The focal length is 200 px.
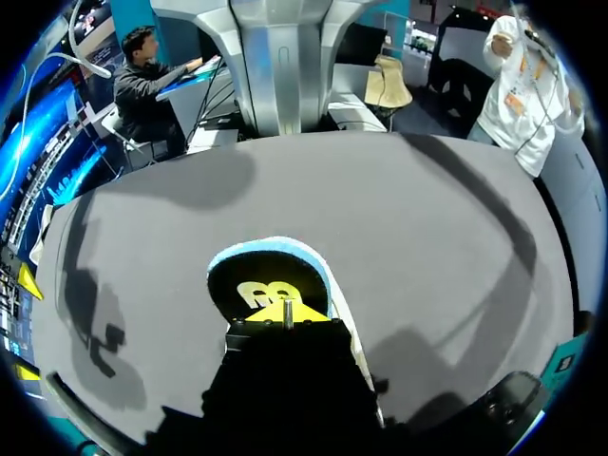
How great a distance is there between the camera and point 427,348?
15.2 centimetres

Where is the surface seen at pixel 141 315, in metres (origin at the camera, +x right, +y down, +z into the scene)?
(-0.193, 0.109, 0.173)

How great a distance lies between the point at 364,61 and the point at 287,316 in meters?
1.16

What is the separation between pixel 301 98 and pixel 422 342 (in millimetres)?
647

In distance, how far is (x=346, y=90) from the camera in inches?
34.62

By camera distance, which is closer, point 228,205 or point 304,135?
point 228,205

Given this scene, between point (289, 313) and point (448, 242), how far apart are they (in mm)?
239

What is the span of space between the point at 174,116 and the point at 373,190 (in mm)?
1158

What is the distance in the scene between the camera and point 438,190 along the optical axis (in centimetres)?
26.2

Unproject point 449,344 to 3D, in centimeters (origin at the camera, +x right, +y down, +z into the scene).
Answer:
(17.1, 13.2, 14.8)

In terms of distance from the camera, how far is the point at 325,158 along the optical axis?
29.5 cm

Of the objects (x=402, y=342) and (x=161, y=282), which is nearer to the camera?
(x=402, y=342)

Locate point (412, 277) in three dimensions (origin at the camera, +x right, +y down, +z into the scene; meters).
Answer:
(0.129, 0.057, 0.195)

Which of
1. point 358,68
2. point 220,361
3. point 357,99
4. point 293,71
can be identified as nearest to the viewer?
point 220,361

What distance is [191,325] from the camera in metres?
0.17

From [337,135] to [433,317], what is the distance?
0.32 meters

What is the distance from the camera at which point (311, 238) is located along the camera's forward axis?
22.5cm

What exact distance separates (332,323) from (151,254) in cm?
25.0

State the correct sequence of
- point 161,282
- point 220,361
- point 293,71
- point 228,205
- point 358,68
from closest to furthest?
1. point 220,361
2. point 161,282
3. point 228,205
4. point 293,71
5. point 358,68

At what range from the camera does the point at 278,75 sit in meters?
0.44

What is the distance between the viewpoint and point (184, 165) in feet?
0.99

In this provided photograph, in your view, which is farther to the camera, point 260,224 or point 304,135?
point 304,135

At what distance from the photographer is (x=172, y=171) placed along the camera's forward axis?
0.30 meters
